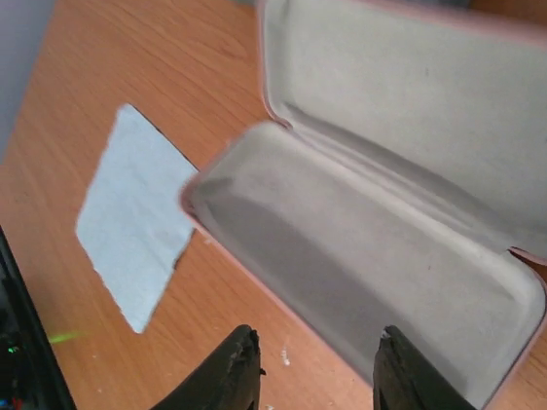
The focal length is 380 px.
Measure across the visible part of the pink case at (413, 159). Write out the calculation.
Actual size ≈ 13.2 cm
Edges: (358, 372), (452, 9)
Size in the image = sqrt((452 - 358)^2 + (372 - 9)^2) = 375 px
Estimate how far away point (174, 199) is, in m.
0.268
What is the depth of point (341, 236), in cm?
17.8
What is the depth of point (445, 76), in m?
0.135
